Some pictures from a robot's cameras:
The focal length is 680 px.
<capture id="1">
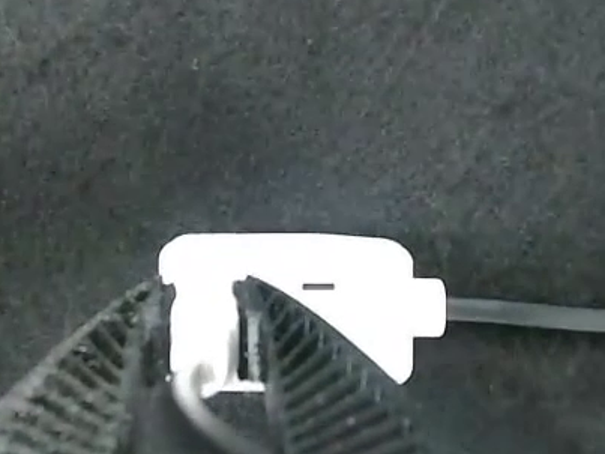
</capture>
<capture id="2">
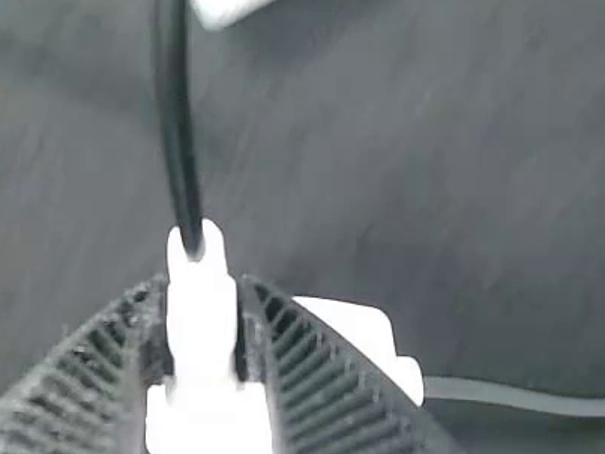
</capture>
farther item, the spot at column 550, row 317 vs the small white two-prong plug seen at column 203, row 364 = spot at column 550, row 317
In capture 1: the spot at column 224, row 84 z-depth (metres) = 0.14
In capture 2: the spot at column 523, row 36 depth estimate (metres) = 0.18
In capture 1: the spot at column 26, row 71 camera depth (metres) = 0.14
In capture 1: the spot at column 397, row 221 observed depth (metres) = 0.14
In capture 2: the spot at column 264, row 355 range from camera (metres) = 0.11
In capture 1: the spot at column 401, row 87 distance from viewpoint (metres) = 0.14
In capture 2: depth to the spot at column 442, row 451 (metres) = 0.09
